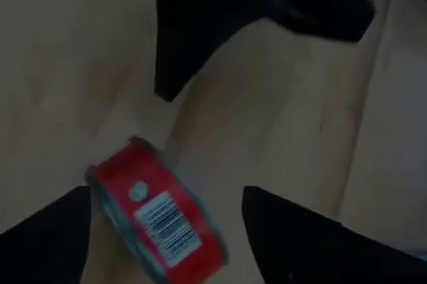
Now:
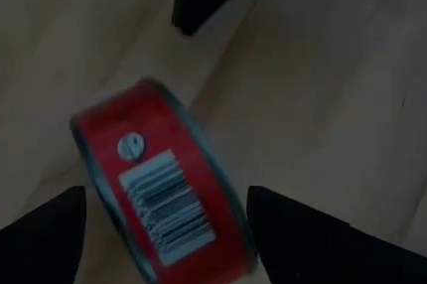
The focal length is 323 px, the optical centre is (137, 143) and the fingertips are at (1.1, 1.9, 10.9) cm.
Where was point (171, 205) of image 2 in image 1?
[170, 227]
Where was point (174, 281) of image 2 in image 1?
[177, 276]
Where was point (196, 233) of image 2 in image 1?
[188, 243]
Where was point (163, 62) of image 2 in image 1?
[141, 114]
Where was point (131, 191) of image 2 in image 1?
[143, 222]
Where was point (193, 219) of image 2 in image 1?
[185, 234]
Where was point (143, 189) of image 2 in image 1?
[151, 219]
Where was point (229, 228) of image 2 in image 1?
[210, 236]
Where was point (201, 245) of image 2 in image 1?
[193, 250]
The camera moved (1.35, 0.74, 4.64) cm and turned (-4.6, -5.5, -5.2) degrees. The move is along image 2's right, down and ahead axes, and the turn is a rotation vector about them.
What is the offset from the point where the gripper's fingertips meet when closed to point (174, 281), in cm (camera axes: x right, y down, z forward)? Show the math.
Same point in image 1: (177, 276)
Lens distortion: small
Without the rotation = (177, 276) rotated by (4.6, 5.5, 5.2) degrees = (196, 253)
Parallax in y = 253 - 281 = -28 px
Pixels from centre = 253 - 143 = 110 px
Depth = (focal length * move down - pixels from centre * move ahead) / parallax = (323 * 0.74 - 110 * 4.64) / (-28) = (239.02 - 510.4) / (-28) = -271.38 / (-28) = 9.7 cm
Right of the camera = (x - centre x) * depth / focal length = (174 - 137) * 9.7 / 323 = 1.1 cm
Down from the camera = (y - centre y) * depth / focal length = (281 - 143) * 9.7 / 323 = 4.1 cm
From the fingertips = (right, down, depth) - fingertips = (1.1, 4.1, 9.7) - (1.1, 1.9, 10.9) = (0.0, 2.2, -1.2) cm
Would closing now pinch that exact spot? maybe
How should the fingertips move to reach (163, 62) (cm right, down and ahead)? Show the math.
Same point in image 1: (141, 114)
Lens distortion: small
Without the rotation = (141, 114) rotated by (4.6, 5.5, 5.2) degrees = (176, 89)
Parallax in y = 89 - 62 = 27 px
Pixels from centre = 89 - 143 = -54 px
Depth = (focal length * move down - pixels from centre * move ahead) / parallax = (323 * 0.74 - (-54) * 4.64) / 27 = (239.02 - (-250.56)) / 27 = 489.58 / 27 = 18.1 cm
Right of the camera = (x - centre x) * depth / focal length = (163 - 137) * 18.1 / 323 = 1.5 cm
Down from the camera = (y - centre y) * depth / focal length = (62 - 143) * 18.1 / 323 = -4.5 cm
From the fingertips = (right, down, depth) - fingertips = (1.5, -4.5, 18.1) - (1.1, 1.9, 10.9) = (0.4, -6.4, 7.2) cm
Would closing now pinch that exact spot? no
